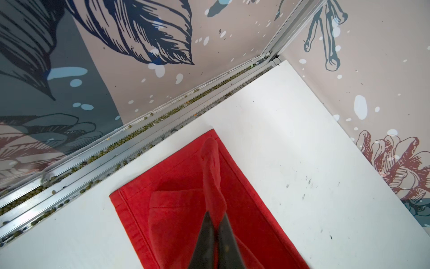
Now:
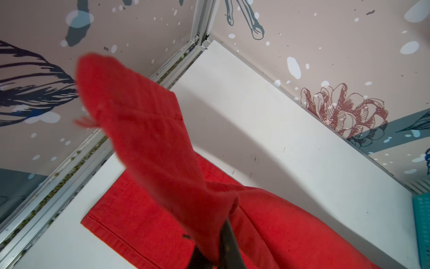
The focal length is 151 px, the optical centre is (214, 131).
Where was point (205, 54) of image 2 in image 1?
[274, 70]
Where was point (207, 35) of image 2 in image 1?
[278, 55]
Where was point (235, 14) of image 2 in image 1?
[315, 43]
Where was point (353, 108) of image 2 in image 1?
[419, 167]
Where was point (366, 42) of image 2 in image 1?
out of view
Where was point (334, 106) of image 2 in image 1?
[396, 159]
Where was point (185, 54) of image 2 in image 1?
[254, 64]
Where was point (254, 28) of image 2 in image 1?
[330, 59]
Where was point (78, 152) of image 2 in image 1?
[151, 114]
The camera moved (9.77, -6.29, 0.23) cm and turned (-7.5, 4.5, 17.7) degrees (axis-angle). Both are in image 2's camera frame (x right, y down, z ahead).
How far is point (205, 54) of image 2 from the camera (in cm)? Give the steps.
Same point in image 1: (274, 70)
Lens distortion: small, but non-square pixels can throw off triangulation
Estimated depth ≈ 39.0 cm
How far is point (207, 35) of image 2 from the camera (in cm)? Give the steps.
Same point in image 1: (278, 55)
Lens distortion: small, but non-square pixels can throw off triangulation
Estimated depth ≈ 44.4 cm
